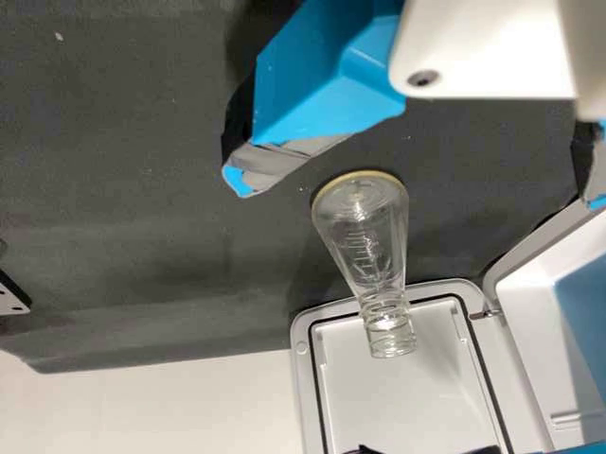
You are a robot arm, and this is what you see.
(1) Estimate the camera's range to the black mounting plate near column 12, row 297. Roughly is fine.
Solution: Around 430 mm
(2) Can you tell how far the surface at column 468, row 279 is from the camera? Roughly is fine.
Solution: Around 589 mm
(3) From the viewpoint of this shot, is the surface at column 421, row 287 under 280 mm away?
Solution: No
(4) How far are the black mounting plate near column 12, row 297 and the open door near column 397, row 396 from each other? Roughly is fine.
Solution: Around 443 mm
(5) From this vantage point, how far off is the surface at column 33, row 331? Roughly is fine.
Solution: Around 540 mm
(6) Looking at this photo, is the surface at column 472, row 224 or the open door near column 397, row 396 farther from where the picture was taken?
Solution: The open door near column 397, row 396
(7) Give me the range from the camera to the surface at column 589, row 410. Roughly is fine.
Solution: Around 481 mm
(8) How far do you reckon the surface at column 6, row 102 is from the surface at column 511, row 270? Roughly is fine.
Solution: Around 511 mm
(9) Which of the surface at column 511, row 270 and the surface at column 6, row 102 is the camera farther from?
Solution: The surface at column 511, row 270
